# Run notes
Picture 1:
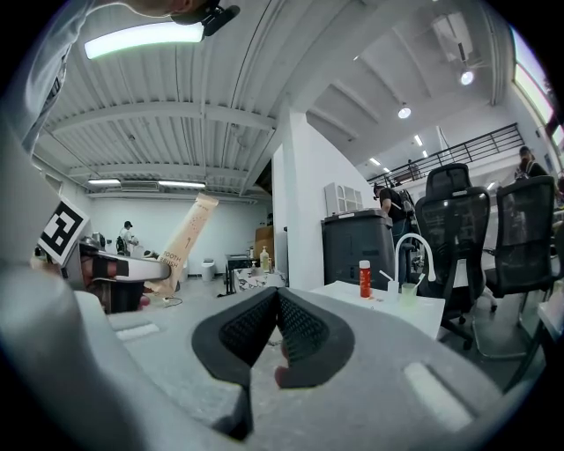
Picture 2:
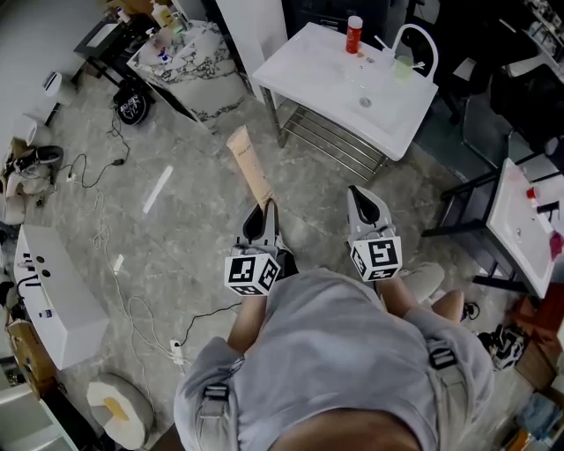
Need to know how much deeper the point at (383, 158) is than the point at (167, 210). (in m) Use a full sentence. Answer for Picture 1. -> The point at (383, 158) sits deeper in the scene than the point at (167, 210), by 1.25 metres.
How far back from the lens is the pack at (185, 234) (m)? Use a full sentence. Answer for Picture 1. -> Judging by eye, the pack at (185, 234) is 0.21 metres from the camera.
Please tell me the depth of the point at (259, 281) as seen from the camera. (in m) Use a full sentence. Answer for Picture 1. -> From where the picture was taken, the point at (259, 281) is about 1.15 metres away.
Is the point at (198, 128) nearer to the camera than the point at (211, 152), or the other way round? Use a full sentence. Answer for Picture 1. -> From the camera's viewpoint, the closer of the point at (211, 152) and the point at (198, 128) is the point at (198, 128).
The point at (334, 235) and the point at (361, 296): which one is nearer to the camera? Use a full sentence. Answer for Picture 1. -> Between the point at (361, 296) and the point at (334, 235), the nearer to the camera turns out to be the point at (361, 296).
